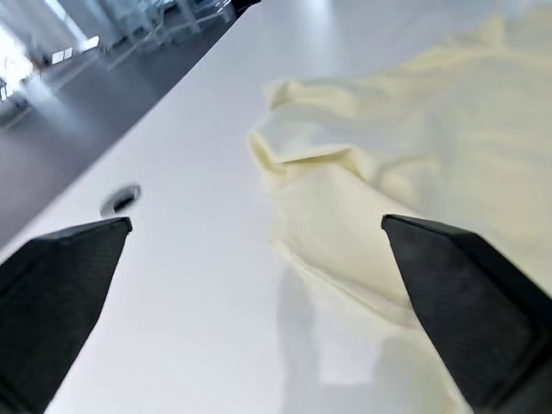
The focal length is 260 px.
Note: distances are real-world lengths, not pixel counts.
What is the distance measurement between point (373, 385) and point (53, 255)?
15.2cm

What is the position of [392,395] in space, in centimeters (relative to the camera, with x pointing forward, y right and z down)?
(13.4, 6.0, 9.0)

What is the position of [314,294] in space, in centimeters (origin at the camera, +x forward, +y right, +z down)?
(17.9, 2.7, 5.2)

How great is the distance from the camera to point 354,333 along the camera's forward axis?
0.157 meters

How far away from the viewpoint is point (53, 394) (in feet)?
0.199

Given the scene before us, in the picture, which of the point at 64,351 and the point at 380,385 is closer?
the point at 64,351

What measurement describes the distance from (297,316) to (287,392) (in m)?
0.042

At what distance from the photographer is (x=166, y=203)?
307 mm

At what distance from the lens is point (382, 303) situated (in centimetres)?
16.3

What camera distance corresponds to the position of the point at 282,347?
0.538ft

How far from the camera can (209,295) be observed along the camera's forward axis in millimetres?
205

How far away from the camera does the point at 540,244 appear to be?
158 millimetres

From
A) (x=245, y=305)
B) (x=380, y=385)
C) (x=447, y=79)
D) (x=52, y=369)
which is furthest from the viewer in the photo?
(x=447, y=79)

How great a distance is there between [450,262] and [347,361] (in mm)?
110

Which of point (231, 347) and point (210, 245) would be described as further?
point (210, 245)

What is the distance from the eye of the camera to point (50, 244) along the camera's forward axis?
62mm

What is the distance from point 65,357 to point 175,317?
0.145 meters

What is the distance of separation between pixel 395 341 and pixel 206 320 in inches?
4.99

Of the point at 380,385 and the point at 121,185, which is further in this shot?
the point at 121,185

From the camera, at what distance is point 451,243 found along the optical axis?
0.207ft

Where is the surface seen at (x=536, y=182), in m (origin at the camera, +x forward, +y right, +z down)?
(0.184, 0.185, -0.026)

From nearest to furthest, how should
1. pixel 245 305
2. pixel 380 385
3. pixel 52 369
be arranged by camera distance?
pixel 52 369
pixel 380 385
pixel 245 305

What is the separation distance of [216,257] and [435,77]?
318mm
